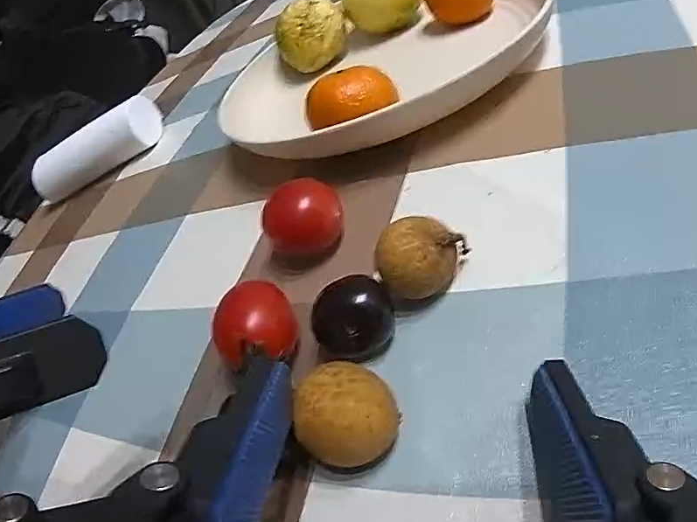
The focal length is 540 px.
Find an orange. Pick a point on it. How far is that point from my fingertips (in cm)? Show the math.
Where the fingertips would meet: at (412, 391), depth ≈ 12.9 cm
Orange: at (351, 93), depth ≈ 23.1 cm
Ahead = object depth − fingertip depth = 23.1 − 12.9 = 10.2 cm
Right of the fingertips ≈ -2.6 cm
Down from the fingertips ≈ -10.3 cm
Distance = √(ahead² + right² + down²) = √(10.2² + (-2.6)² + (-10.3)²) = 14.7 cm
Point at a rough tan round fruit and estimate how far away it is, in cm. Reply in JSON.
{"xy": [346, 416], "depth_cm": 12.8}
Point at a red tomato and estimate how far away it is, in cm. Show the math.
Pixel: (303, 215)
Edges: (261, 216), (342, 216)
Size in the image = 342 − 261 = 81 px
True size ≈ 3.2 cm
Distance from the camera = focal length × true size ÷ size in the image = 540 × 3.2 ÷ 81 = 21.3 cm
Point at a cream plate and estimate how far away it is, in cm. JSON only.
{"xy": [438, 65], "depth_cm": 28.9}
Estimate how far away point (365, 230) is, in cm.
21.5
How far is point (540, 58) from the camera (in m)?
0.260
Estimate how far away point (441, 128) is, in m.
0.246
